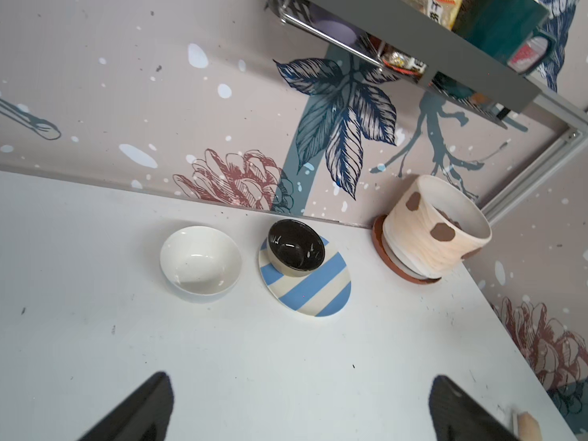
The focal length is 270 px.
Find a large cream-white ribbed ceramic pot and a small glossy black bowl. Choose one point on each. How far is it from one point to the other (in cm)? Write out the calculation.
Large cream-white ribbed ceramic pot: at (425, 239), depth: about 59.5 cm
Small glossy black bowl: at (296, 244), depth: about 53.5 cm
Offset across the image: about 28.7 cm
Depth offset = 59.5 - 53.5 = 6.0 cm
Total distance = sqrt(offset across the image^2 + depth offset^2) = sqrt(28.7^2 + 6.0^2) = 29.3 cm
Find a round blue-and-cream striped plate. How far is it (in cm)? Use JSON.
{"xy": [317, 294], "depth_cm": 52.1}
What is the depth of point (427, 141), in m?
0.654
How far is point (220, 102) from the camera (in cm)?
47.9
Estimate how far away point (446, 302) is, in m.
0.678
